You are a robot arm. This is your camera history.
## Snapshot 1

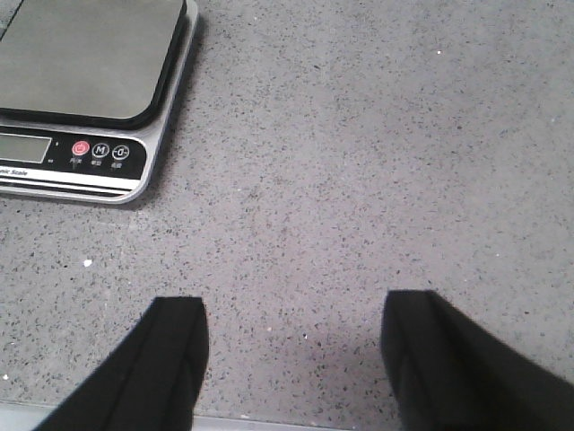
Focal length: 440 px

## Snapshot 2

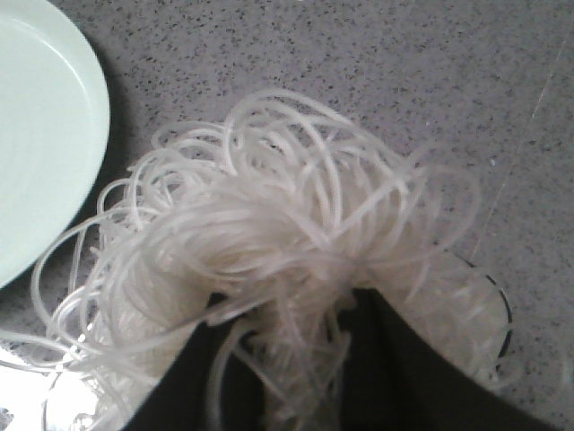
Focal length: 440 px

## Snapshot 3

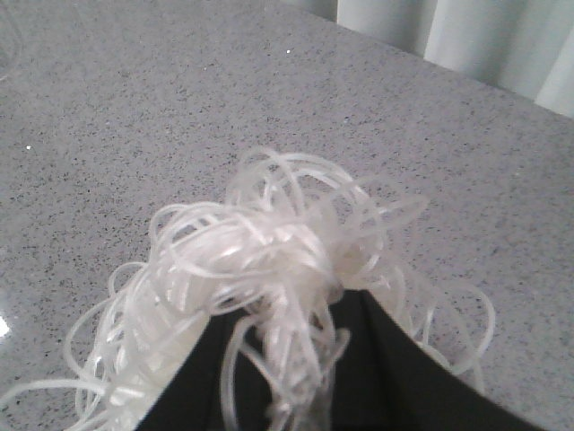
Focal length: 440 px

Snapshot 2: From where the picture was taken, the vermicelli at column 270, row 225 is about 5 inches away.
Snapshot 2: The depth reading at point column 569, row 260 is 9 inches.
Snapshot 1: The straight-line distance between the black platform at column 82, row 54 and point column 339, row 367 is 11 inches.
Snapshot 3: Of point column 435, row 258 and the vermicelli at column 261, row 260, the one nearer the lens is the vermicelli at column 261, row 260.
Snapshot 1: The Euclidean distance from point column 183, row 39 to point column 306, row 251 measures 8 inches.
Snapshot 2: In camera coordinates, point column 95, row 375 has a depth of 6 inches.
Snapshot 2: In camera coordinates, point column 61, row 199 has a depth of 8 inches.
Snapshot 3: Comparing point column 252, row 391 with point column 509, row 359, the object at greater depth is point column 509, row 359.
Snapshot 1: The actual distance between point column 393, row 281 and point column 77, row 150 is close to 9 inches.
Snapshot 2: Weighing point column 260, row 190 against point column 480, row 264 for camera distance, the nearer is point column 260, row 190.
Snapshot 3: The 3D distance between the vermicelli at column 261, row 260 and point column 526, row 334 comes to 10 inches.
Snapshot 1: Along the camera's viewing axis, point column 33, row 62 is 13 inches out.
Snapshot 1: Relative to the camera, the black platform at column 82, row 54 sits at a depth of 13 inches.
